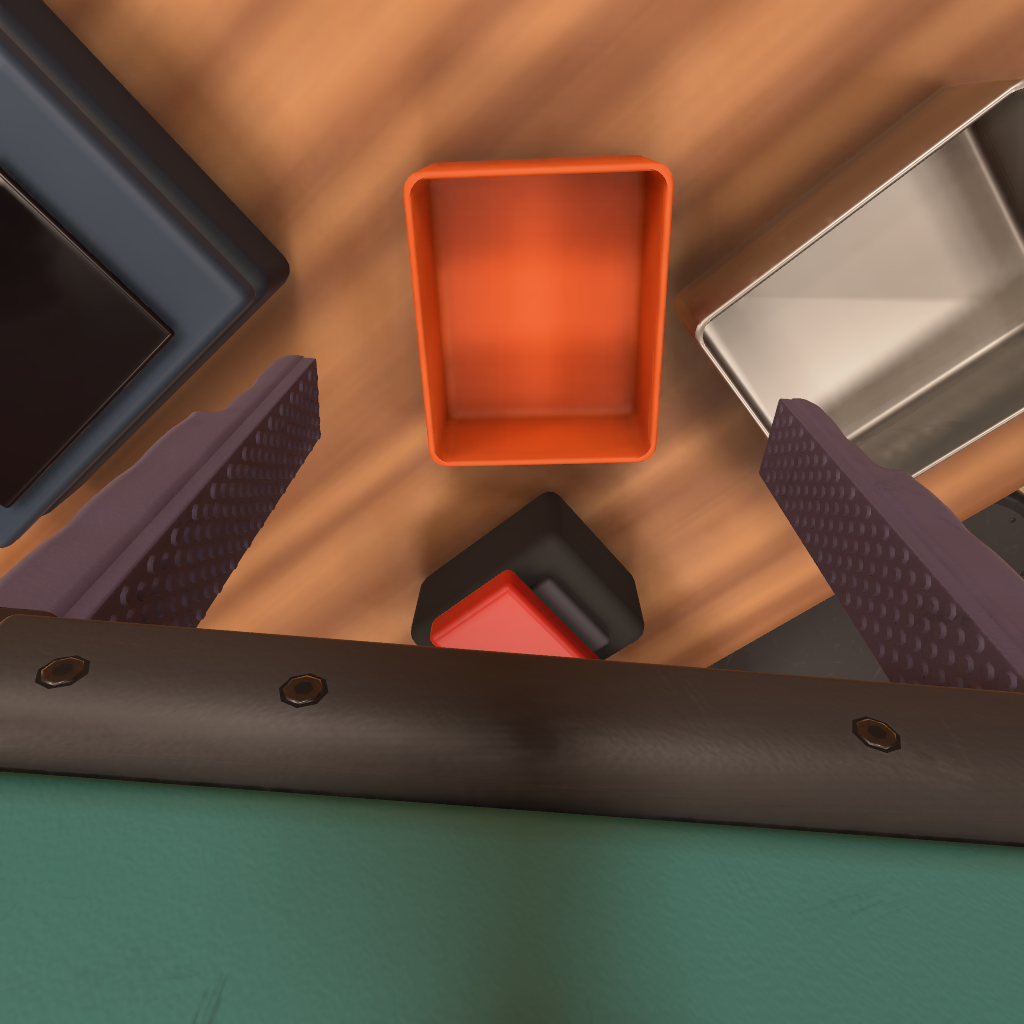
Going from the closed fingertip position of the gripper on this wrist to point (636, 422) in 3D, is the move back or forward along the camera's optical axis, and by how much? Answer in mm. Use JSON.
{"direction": "forward", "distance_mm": 140}

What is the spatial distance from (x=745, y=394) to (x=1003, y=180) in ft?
0.438

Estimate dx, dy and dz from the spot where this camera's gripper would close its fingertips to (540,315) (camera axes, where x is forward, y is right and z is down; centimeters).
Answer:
(13.3, 0.4, -6.6)

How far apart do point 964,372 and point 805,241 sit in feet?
0.429

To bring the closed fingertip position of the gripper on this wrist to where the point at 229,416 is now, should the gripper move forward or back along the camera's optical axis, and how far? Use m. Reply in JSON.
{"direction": "back", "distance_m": 0.049}

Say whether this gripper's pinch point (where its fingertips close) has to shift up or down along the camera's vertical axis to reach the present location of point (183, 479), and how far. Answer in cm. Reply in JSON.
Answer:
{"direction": "down", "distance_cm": 2.1}

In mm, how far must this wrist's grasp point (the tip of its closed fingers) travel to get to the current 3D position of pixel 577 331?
150

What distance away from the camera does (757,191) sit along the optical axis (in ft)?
1.030

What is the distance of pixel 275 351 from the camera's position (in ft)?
1.159

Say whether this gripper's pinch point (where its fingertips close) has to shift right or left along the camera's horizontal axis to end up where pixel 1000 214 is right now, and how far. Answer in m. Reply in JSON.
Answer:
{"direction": "right", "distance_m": 0.204}

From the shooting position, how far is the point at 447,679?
0.248 feet

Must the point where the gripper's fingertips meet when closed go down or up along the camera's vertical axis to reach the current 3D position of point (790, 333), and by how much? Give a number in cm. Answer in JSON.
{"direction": "up", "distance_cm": 5.7}

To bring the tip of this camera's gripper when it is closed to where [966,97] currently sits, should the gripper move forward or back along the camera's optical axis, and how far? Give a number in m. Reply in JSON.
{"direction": "forward", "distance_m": 0.059}

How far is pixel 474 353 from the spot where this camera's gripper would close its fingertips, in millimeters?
153

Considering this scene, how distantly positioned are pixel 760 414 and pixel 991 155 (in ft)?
0.454

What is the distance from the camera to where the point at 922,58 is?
28.9 cm

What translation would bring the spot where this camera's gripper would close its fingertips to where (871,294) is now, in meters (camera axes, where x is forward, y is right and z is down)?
(0.125, 0.156, -0.073)

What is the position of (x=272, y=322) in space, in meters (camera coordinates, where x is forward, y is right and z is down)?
(0.346, -0.115, -0.091)

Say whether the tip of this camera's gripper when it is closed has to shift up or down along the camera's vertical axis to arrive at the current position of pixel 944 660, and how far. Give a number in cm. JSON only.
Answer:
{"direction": "down", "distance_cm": 5.2}

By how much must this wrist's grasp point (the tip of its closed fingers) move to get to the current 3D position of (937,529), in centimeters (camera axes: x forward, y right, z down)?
(-6.8, 7.2, 3.0)
